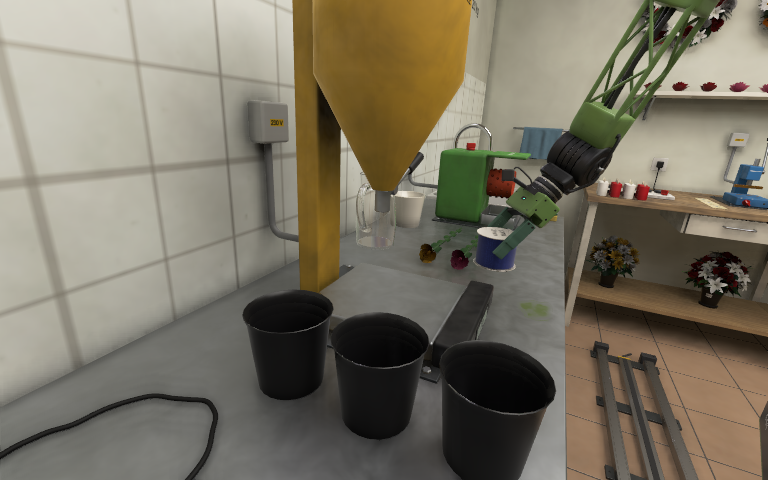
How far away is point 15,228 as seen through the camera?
0.436 meters

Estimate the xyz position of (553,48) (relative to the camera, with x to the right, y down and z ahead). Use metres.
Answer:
(1.154, -1.304, 2.498)

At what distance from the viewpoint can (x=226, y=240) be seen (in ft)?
2.402

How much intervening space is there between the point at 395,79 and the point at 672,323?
2.879m

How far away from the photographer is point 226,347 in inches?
23.05

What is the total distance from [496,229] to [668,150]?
2317 mm

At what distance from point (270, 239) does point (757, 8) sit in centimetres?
293.6

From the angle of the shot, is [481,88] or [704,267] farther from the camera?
[481,88]

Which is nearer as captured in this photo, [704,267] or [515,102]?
[704,267]

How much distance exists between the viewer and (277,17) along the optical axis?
75.2 cm

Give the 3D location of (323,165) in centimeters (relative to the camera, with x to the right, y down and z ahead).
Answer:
(-10.9, -13.5, 66.3)

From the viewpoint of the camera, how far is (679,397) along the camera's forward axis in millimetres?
1787

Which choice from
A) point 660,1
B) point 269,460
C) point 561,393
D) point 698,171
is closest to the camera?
point 269,460

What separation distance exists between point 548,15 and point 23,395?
305.3cm

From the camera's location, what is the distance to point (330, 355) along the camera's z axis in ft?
1.898

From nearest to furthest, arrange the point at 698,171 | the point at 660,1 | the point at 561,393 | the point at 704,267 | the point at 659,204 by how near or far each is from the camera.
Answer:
the point at 561,393
the point at 660,1
the point at 659,204
the point at 704,267
the point at 698,171

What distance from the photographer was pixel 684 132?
91.50 inches

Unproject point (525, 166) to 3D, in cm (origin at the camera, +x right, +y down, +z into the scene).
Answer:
(106.8, -55.5, 276.9)

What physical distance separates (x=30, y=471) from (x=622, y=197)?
2.463 metres

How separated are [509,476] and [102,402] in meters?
0.494

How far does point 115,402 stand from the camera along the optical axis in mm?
466

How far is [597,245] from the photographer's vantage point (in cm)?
245.7

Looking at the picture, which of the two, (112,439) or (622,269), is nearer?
(112,439)
